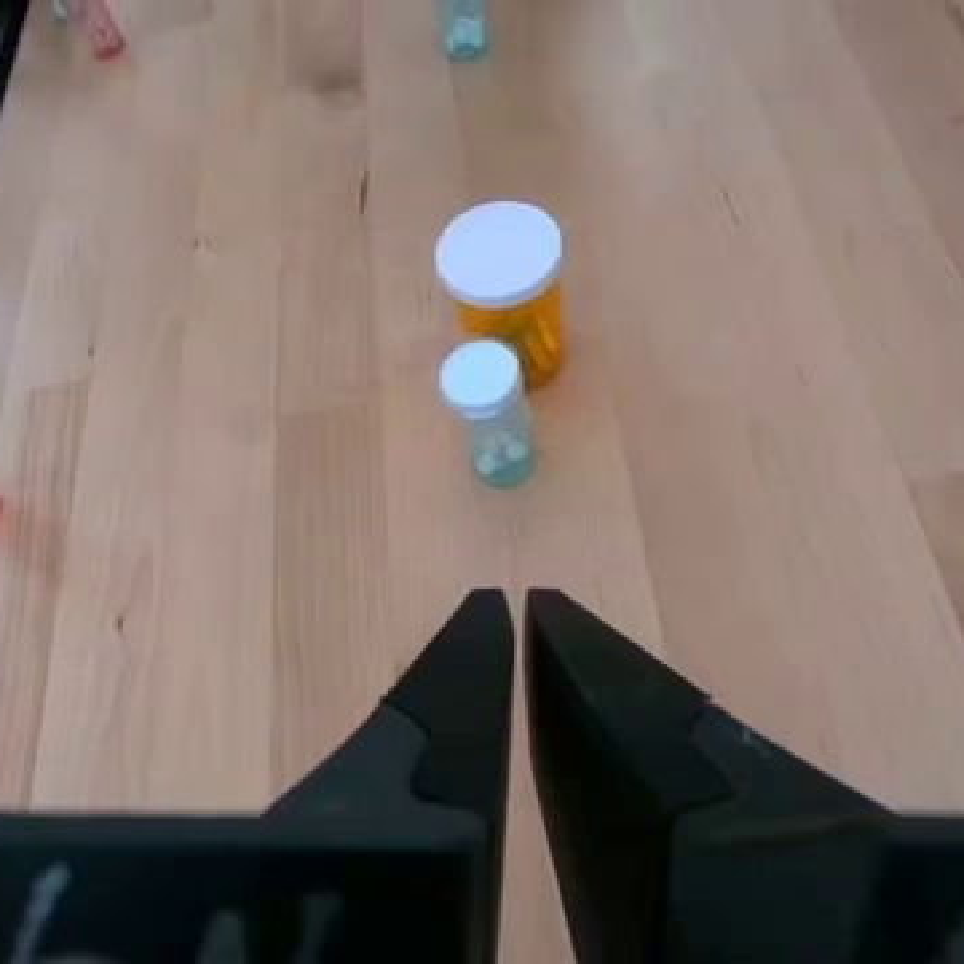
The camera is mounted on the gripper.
Operator: How far is the white cap @ [499, 245] from my fingertips, in centimeters? Use a full sentence.
Robot: The distance from the fingertips to the white cap @ [499, 245] is 22.4cm.
